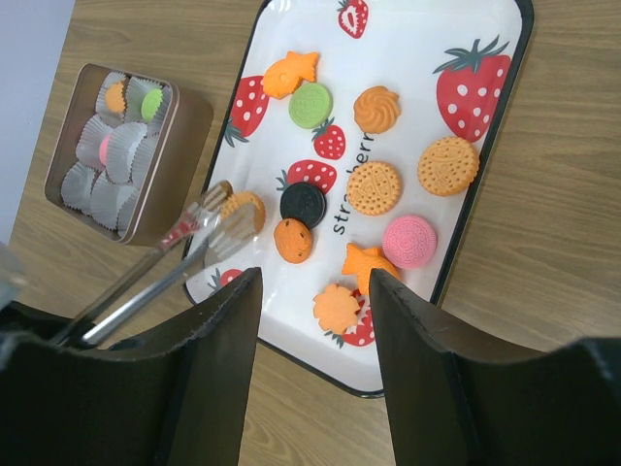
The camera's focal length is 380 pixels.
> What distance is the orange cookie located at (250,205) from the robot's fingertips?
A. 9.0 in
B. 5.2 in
A.
